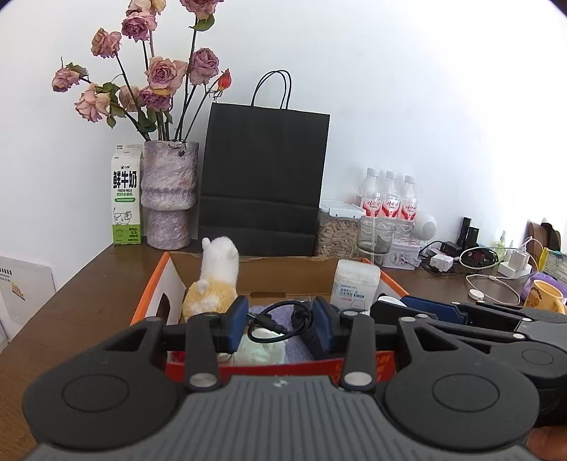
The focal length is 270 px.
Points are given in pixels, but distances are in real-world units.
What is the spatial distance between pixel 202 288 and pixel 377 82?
2.180ft

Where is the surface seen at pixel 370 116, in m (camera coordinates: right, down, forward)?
(0.235, -0.318, 0.618)

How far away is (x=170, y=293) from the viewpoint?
329 mm

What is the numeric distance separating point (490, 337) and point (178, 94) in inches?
26.03

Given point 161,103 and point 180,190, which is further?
point 180,190

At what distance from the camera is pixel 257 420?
4.5 centimetres

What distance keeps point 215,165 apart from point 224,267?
0.269 metres

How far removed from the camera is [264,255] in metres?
0.578

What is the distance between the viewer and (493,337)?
0.093 meters

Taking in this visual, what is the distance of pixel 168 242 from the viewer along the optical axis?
0.553m

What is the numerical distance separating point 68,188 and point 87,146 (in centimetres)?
13.9

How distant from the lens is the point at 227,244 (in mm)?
344

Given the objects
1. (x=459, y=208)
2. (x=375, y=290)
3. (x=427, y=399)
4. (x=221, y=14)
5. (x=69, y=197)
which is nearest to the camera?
(x=427, y=399)

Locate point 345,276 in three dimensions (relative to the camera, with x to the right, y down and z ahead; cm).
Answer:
(8.9, 5.5, 36.1)

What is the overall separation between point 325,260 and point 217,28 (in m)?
0.614

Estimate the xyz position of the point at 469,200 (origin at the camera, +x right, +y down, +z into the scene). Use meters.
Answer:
(0.637, -0.124, 0.730)

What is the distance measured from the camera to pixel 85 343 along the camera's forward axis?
241mm

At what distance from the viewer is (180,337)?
0.089 metres

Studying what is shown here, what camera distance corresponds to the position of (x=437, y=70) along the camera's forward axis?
586 millimetres

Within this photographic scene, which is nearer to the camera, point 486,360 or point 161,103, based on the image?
point 486,360

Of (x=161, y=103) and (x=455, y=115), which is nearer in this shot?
(x=161, y=103)

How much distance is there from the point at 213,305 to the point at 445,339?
0.765 ft

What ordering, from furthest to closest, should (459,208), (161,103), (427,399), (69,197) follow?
(459,208)
(69,197)
(161,103)
(427,399)
